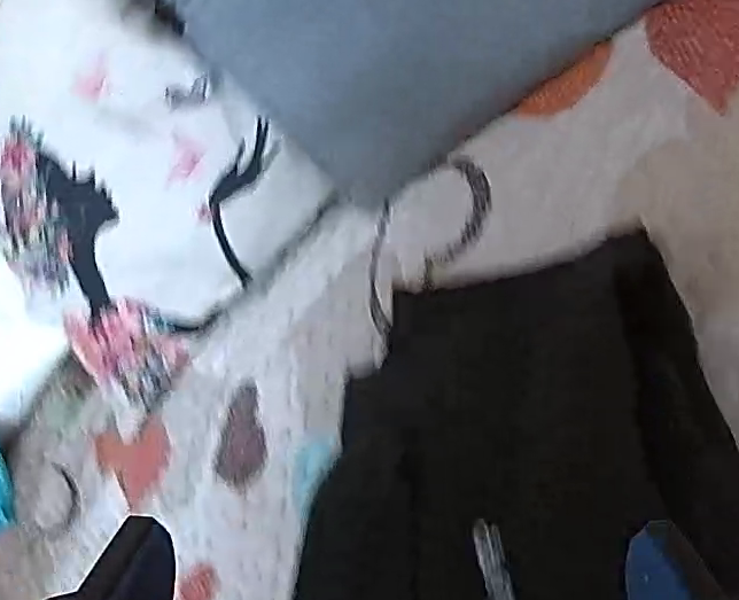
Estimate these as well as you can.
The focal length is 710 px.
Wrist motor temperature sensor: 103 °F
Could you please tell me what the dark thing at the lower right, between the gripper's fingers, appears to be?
It appears to be a black piece of fabric, possibly a garment.
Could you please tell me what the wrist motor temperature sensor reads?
103 °F
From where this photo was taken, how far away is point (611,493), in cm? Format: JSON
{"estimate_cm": 17.2}
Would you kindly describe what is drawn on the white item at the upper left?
A face with pink flowers
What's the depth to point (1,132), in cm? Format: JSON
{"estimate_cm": 54.7}
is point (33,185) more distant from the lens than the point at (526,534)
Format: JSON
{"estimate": true}
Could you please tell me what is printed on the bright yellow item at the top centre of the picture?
The item at the top centre is actually blue-grey rather than bright yellow, and it looks plain, with no print visible.
